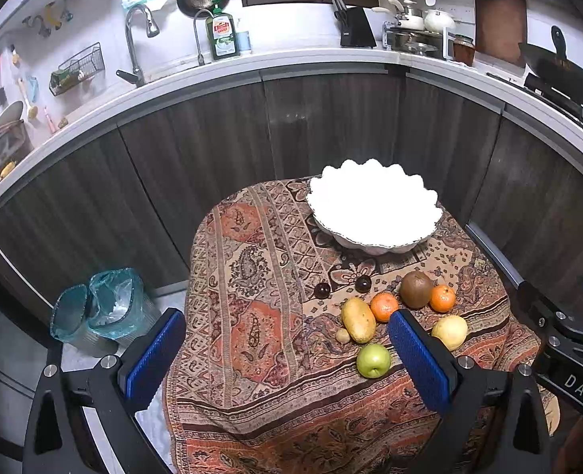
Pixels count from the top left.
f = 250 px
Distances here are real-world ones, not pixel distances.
measured distance the spot at pixel (113, 148) to the spot at pixel (433, 275) - 81.5cm
further back: the spot at pixel (228, 224) or the spot at pixel (205, 334) - the spot at pixel (228, 224)
closer to camera (the spot at pixel (433, 275) vs the spot at pixel (113, 148)) - the spot at pixel (433, 275)
